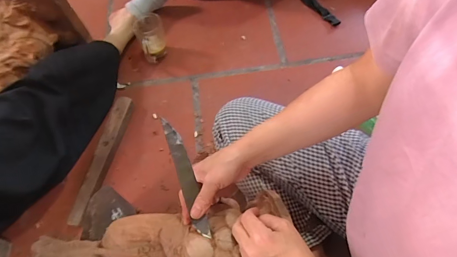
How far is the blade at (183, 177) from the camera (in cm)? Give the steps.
Edges: (172, 126), (206, 237)
Physical size ~ 17.3 cm
Apparent size = sqrt((206 - 172)**2 + (237 - 126)**2) = 116 px
Focal length ~ 310 px
Depth = focal length * physical size / apparent size = 310 * 17.3 / 116 = 46.2 cm
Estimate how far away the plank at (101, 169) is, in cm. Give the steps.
Edges: (128, 97), (72, 225)
Physical size ~ 32.8 cm
Apparent size = sqrt((128 - 72)**2 + (225 - 97)**2) = 140 px
Depth = focal length * physical size / apparent size = 310 * 32.8 / 140 = 72.6 cm
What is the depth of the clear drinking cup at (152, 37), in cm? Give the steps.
Edges: (142, 16), (162, 58)
Physical size ~ 13.1 cm
Apparent size = sqrt((162 - 142)**2 + (58 - 16)**2) = 47 px
Depth = focal length * physical size / apparent size = 310 * 13.1 / 47 = 86.4 cm
